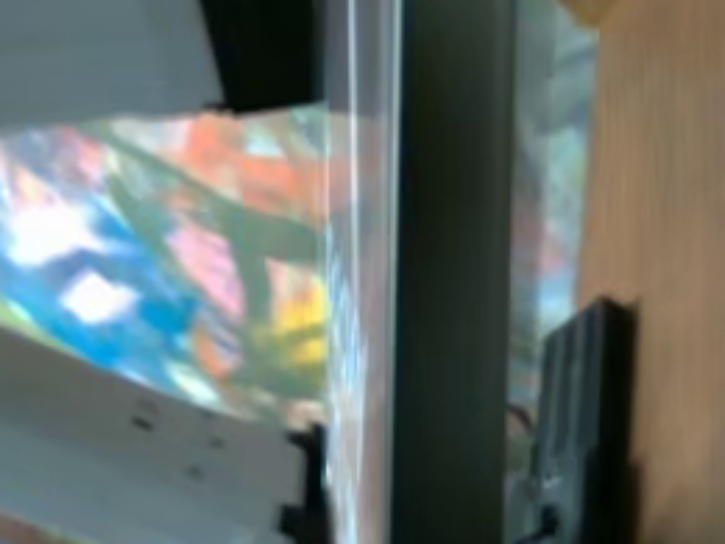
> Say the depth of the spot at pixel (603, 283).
~565mm
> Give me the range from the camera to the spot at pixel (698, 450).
~405mm
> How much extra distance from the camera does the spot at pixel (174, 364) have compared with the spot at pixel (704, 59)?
~854mm
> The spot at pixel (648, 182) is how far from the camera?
~568mm
